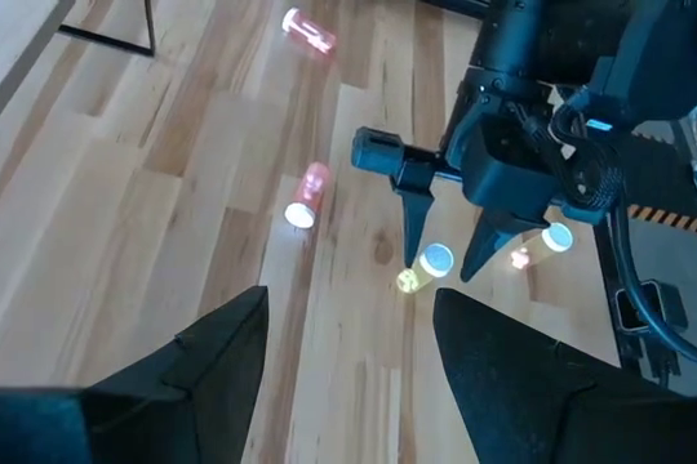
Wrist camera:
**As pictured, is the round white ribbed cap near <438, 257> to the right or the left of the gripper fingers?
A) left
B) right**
B

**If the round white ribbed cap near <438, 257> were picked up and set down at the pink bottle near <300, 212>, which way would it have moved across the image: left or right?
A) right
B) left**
B

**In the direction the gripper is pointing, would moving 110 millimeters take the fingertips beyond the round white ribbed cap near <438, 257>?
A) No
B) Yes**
A

